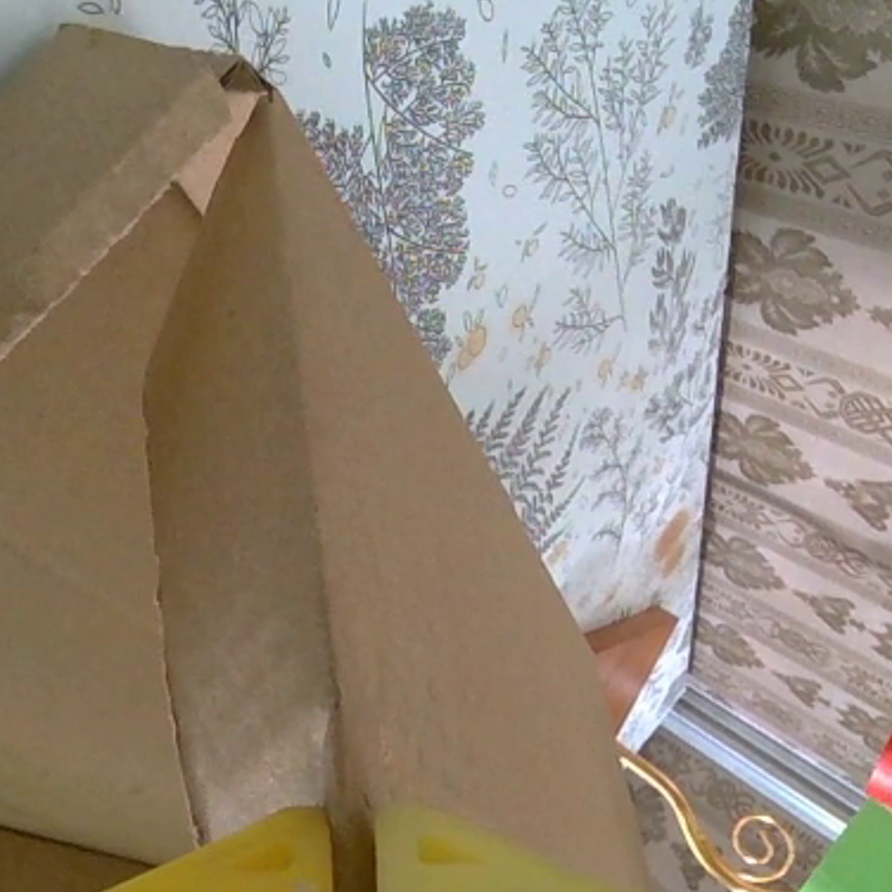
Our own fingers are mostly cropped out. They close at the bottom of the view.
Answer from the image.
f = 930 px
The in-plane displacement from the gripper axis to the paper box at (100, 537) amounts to 5.6 cm left and 2.3 cm down.
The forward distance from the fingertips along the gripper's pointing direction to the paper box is 11.5 cm.
